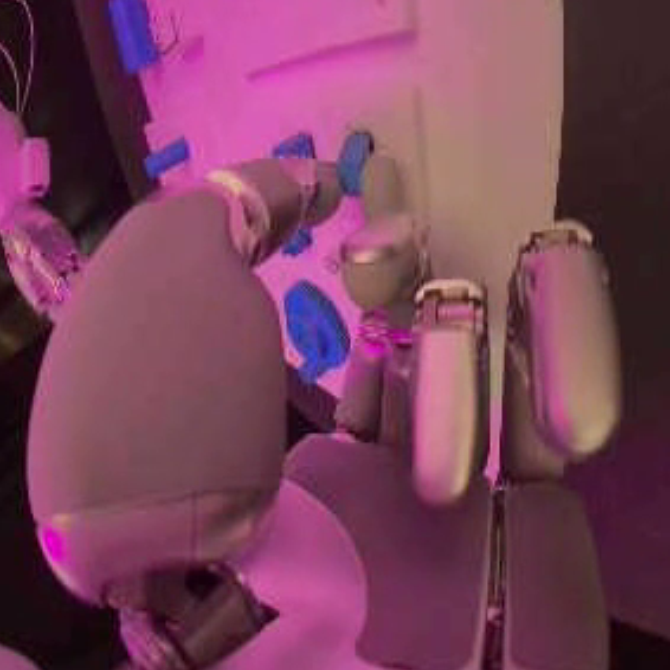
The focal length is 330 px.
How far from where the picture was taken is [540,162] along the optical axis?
94 millimetres

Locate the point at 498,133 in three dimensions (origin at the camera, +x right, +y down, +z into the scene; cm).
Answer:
(6.1, -5.6, 9.8)

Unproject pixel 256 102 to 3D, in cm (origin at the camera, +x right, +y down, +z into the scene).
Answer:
(-4.7, -10.9, 16.5)

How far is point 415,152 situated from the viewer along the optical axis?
119 millimetres

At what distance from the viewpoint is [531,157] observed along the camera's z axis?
0.10 m

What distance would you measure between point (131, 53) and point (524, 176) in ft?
1.02

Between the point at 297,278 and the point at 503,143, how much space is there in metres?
0.17

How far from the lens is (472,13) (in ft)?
0.26

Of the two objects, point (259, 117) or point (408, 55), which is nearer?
point (408, 55)

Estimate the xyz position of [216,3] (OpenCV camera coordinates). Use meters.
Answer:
(-0.070, -0.153, 0.137)

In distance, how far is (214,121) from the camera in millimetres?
205

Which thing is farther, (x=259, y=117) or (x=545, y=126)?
(x=259, y=117)

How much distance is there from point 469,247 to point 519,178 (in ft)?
0.11

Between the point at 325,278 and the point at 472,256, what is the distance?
0.11 metres

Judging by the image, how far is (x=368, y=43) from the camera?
0.354 feet

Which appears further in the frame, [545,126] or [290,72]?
[290,72]

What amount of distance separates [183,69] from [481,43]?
23.2 cm

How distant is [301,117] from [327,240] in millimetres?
62

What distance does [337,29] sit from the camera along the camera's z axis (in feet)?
0.35

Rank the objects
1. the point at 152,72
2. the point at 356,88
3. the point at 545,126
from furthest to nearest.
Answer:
the point at 152,72 > the point at 356,88 > the point at 545,126

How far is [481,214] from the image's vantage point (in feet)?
0.39

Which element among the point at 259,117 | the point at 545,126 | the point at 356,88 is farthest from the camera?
the point at 259,117

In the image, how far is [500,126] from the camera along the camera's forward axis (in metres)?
0.10
